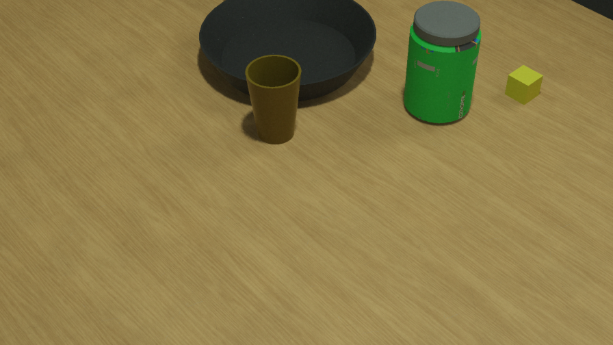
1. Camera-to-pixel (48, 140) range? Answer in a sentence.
The depth of pixel (48, 140) is 105.8 cm.
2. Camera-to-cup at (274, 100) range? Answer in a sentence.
The depth of the cup at (274, 100) is 99.0 cm.
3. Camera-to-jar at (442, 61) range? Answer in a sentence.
The depth of the jar at (442, 61) is 100.2 cm.
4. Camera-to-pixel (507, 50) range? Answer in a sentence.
The depth of pixel (507, 50) is 118.7 cm.
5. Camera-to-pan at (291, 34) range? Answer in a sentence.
The depth of the pan at (291, 34) is 121.4 cm.
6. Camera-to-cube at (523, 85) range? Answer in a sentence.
The depth of the cube at (523, 85) is 108.3 cm.
